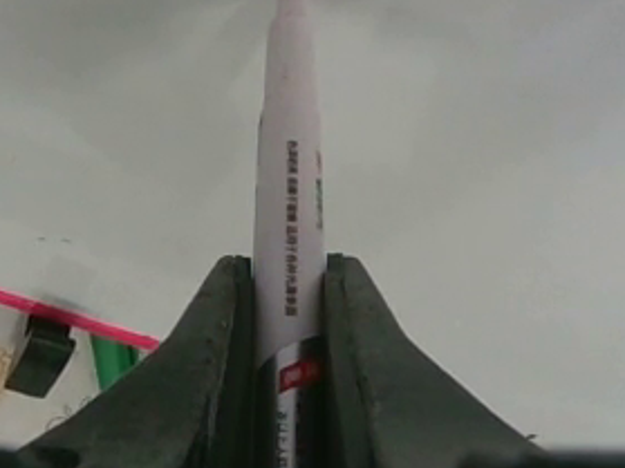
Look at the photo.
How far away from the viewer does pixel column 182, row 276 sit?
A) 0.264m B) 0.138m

A)

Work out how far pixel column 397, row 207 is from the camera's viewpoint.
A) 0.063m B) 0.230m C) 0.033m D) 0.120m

B)

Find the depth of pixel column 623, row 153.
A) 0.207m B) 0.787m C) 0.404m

A)

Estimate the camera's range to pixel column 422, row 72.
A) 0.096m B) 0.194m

B)

